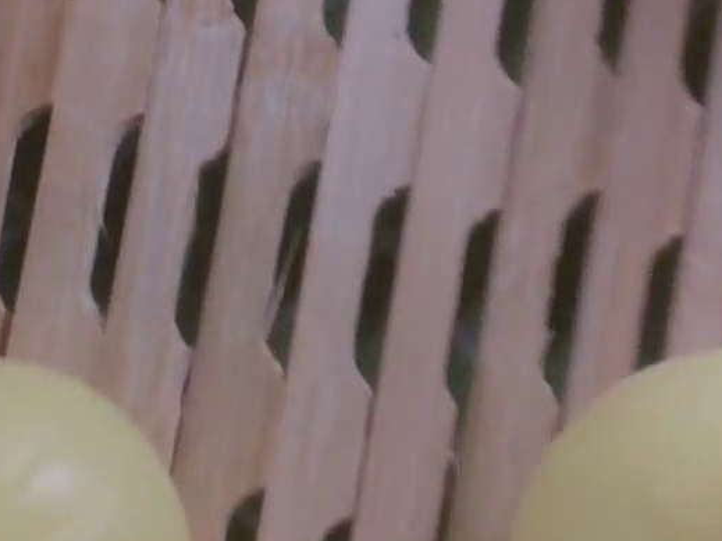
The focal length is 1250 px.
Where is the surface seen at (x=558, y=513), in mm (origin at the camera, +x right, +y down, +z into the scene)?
(24, 29, 150)

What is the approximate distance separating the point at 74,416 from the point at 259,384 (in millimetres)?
36

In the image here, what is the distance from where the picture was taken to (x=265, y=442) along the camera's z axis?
0.184 metres

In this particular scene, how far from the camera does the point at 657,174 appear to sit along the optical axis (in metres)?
0.188

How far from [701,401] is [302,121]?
2.96 inches

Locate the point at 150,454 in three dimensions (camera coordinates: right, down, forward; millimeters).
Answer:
(-28, 24, 164)

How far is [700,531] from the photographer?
0.140m

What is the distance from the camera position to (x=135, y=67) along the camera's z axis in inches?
7.57

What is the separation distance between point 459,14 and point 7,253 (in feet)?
0.253

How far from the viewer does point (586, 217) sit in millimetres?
189

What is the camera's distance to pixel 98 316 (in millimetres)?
187

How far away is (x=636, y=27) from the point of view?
0.192 meters

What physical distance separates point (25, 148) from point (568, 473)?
0.096 meters

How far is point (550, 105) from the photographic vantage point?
190mm

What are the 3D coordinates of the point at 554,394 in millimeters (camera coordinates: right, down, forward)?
(29, 18, 186)

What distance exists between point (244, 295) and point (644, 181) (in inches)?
2.43

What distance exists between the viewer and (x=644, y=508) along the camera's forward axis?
0.143 m

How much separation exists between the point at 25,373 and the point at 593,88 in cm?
9.3
